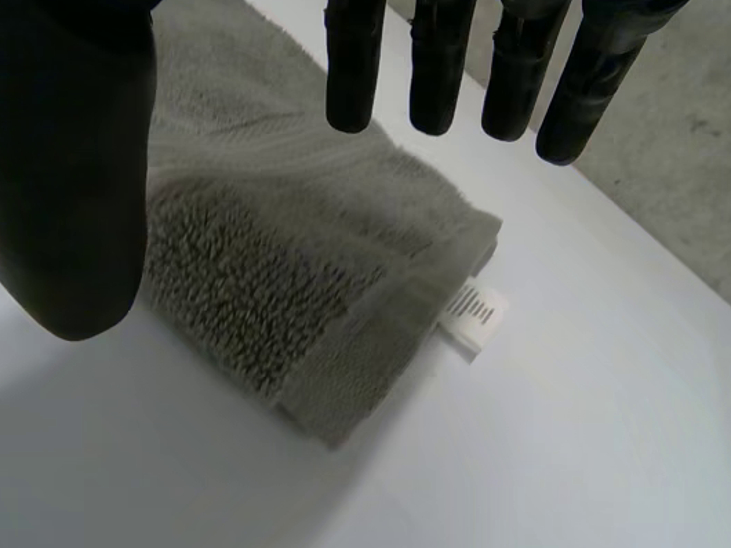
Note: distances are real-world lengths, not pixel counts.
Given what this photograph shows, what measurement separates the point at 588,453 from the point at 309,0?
0.454 metres

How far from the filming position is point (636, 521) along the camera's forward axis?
0.268 meters

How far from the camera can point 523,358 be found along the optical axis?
1.015 ft

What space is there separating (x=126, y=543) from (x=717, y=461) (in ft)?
1.177

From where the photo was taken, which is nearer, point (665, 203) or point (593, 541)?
point (593, 541)

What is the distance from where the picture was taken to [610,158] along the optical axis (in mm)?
595

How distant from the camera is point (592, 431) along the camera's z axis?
0.300 meters

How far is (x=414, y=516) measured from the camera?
204 mm

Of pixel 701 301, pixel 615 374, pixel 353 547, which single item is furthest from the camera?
pixel 701 301

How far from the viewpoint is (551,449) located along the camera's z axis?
272 millimetres

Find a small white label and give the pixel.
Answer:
(475, 312)

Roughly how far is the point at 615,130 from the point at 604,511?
0.443 m

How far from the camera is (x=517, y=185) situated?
480 millimetres

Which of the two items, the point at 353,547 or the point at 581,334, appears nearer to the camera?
the point at 353,547

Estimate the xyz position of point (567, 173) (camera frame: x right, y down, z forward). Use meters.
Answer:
(0.213, -0.106, 0.583)

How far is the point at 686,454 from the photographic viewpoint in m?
0.336

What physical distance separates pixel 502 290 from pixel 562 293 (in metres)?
0.068

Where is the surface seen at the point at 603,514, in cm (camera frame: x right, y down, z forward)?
(11.3, 11.4, 25.9)
